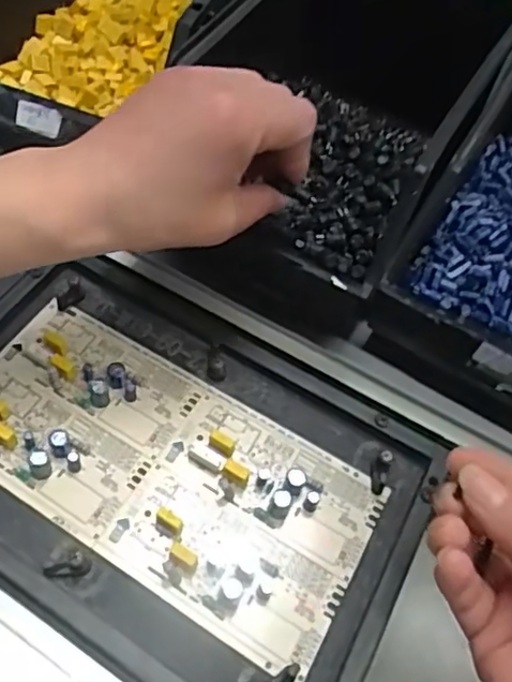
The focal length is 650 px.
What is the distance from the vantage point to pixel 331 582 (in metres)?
0.312

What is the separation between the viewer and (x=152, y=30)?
1.511ft

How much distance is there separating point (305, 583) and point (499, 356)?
0.139 m

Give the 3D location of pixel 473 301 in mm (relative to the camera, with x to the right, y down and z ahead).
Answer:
(118, -22, 364)

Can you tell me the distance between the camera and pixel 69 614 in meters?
0.285

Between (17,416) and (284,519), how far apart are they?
14.6cm

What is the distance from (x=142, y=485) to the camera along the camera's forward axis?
0.326 m

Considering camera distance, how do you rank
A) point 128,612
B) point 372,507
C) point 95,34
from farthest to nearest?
1. point 95,34
2. point 372,507
3. point 128,612

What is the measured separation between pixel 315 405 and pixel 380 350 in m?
0.052

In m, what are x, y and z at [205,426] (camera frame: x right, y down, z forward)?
(-0.027, 0.045, 0.348)

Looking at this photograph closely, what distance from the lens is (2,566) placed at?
0.955ft

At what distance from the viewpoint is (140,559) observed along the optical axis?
307mm

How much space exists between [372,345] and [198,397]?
0.341 feet

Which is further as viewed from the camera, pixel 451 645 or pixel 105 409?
pixel 451 645

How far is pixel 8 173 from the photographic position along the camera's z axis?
0.263m

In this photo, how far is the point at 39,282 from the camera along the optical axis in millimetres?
375

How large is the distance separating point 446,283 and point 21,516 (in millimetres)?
251

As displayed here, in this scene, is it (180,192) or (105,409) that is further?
(105,409)

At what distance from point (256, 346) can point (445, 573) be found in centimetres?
16.1

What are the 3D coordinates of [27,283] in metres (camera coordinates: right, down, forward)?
(-0.134, -0.034, 0.372)

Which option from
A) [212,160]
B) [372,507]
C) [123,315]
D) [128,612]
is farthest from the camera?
[123,315]

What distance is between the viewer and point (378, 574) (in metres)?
0.315

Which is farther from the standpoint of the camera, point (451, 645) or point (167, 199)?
point (451, 645)
